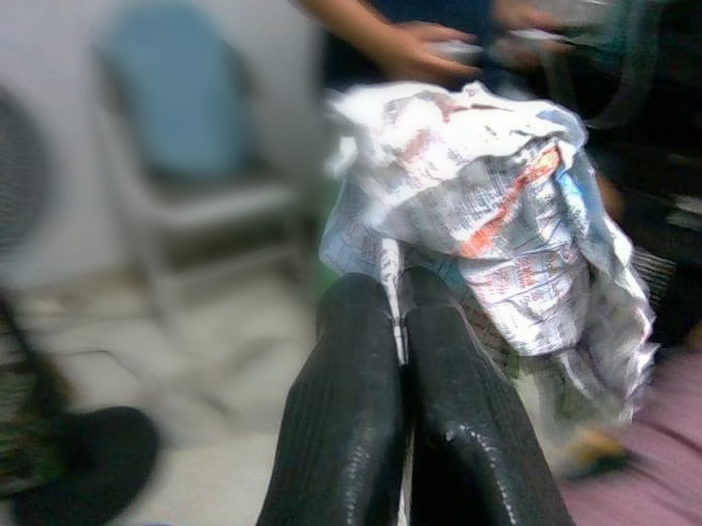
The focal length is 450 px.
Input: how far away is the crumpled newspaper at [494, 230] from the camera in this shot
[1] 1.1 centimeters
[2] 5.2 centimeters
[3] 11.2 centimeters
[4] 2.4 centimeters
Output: [3] 11.2 centimeters
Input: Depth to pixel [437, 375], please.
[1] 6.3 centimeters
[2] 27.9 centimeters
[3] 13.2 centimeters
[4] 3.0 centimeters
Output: [1] 6.3 centimeters
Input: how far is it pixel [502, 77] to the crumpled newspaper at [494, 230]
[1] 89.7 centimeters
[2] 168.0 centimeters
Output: [1] 89.7 centimeters
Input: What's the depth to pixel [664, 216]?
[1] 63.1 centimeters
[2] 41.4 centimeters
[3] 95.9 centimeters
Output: [3] 95.9 centimeters
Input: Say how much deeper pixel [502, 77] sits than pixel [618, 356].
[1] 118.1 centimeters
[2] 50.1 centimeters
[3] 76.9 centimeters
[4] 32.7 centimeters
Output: [3] 76.9 centimeters
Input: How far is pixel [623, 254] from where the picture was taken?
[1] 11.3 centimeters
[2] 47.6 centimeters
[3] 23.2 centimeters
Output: [1] 11.3 centimeters
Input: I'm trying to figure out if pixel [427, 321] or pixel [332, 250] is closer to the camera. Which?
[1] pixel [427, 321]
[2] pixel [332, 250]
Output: [1] pixel [427, 321]
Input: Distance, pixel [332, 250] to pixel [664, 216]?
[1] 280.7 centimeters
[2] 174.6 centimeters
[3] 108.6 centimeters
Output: [3] 108.6 centimeters
